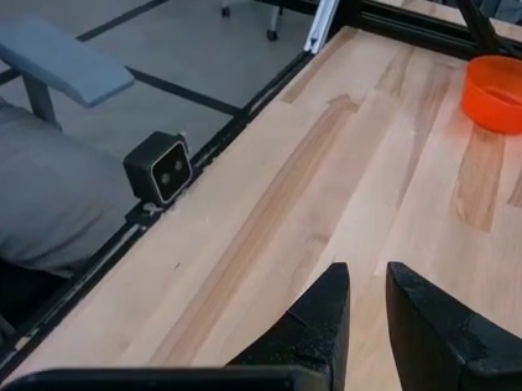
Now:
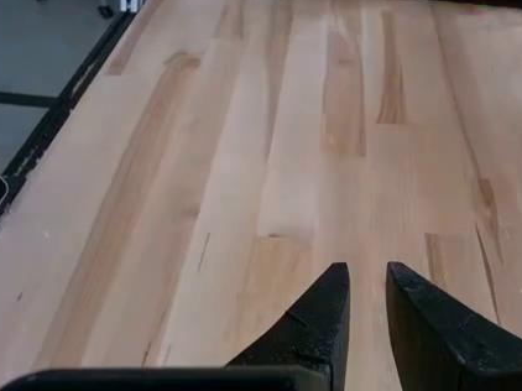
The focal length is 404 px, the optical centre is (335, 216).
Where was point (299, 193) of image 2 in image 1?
[420, 248]
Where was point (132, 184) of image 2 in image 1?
[281, 199]
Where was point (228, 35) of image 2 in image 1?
[387, 89]
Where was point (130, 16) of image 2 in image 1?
[310, 56]
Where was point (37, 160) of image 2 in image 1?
[214, 158]
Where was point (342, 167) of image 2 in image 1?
[464, 235]
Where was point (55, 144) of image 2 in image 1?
[229, 148]
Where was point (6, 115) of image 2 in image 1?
[171, 104]
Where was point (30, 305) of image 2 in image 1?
[183, 274]
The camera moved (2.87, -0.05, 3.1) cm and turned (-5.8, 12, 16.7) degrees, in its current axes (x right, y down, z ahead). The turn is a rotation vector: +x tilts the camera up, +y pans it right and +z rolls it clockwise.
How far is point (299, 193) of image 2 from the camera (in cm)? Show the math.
In image 1: (420, 248)
Lens distortion: small
Without the rotation = (420, 248) rotated by (5.8, -12, -16.7) degrees = (335, 194)
Shift in x = 335 − 299 = 36 px
Pixels from centre = 335 − 335 = 0 px
Depth = (focal length × move right − pixels from centre × move ahead) / shift = (404 × 2.87 − 0 × 3.1) / 36 = (1159.48 − 0) / 36 = 1159.48 / 36 = 32.2 cm
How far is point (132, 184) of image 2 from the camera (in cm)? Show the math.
In image 1: (281, 199)
Lens distortion: small
Without the rotation = (281, 199) rotated by (5.8, -12, -16.7) degrees = (182, 186)
Shift in x = 182 − 132 = 50 px
Pixels from centre = 182 − 335 = -153 px
Depth = (focal length × move right − pixels from centre × move ahead) / shift = (404 × 2.87 − (-153) × 3.1) / 50 = (1159.48 − (-474.3)) / 50 = 1633.78 / 50 = 32.7 cm
